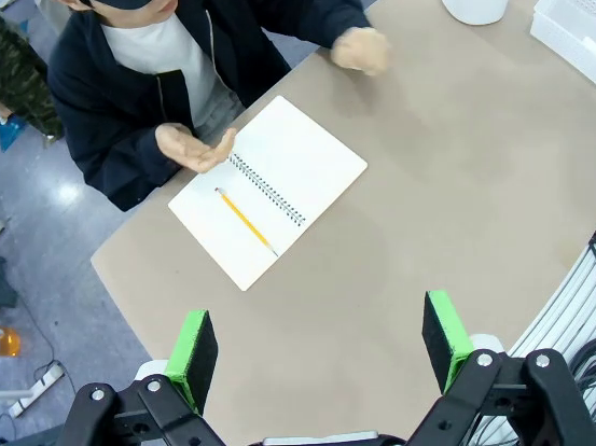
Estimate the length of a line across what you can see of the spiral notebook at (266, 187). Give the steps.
True size ≈ 28.0 cm
Opposite edges: (205, 249), (324, 129)
Size in the image = √((324 - 205)² + (249 - 129)²) = 169 px
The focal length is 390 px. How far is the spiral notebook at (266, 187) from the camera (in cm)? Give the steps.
Distance = focal length · true size / size in the image = 390 · 28.0 / 169 = 64.6 cm
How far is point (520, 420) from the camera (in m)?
0.080
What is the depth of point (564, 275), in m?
0.488
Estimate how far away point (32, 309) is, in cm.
164.9
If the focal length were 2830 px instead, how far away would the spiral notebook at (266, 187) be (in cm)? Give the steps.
Distance = focal length · true size / size in the image = 2830 · 28.0 / 169 = 468.9 cm
